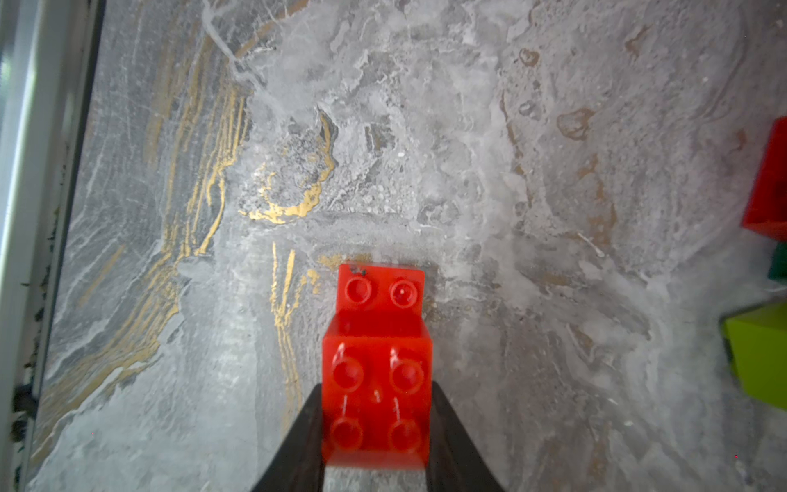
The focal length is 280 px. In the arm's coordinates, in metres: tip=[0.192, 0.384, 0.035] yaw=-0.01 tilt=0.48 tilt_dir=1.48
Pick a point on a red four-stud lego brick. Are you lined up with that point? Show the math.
Red four-stud lego brick: at (375, 342)
Spot straight below the gripper: (380, 399)
Offset right in the picture ≈ -0.002 m
Offset up in the picture ≈ 0.023 m
Picture right, in the arm's axes = (cos(yaw), sin(yaw)) = (cos(-0.01), sin(-0.01)) = (1.000, -0.010)
Picture up, in the arm's axes = (-sin(yaw), cos(yaw)) = (0.010, 1.000)
Move = offset right × picture right + offset up × picture up = -0.002 × (1.000, -0.010) + 0.023 × (0.010, 1.000) = (-0.002, 0.023) m
Target = tip + move = (0.192, 0.384) + (-0.002, 0.023) = (0.190, 0.407) m
Distance to move = √((-0.002)² + 0.023²) = 0.023 m
Lined up (within 0.02 m)? 0.023 ≥ 0.02, so no
